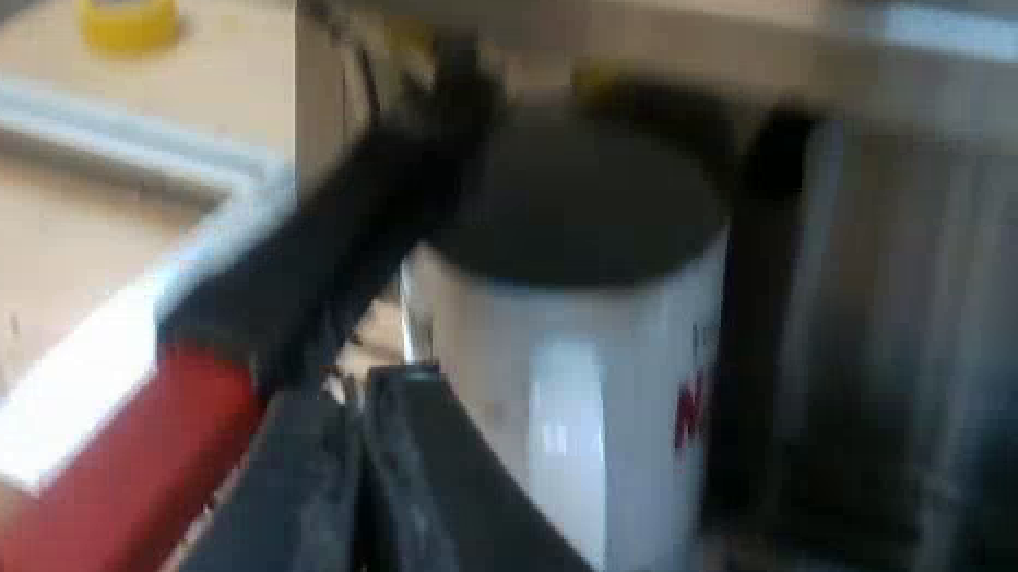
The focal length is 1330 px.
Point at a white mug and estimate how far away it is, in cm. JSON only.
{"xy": [569, 295], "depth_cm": 30.3}
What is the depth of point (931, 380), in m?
0.35
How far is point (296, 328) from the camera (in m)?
0.23
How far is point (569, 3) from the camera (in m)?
0.23
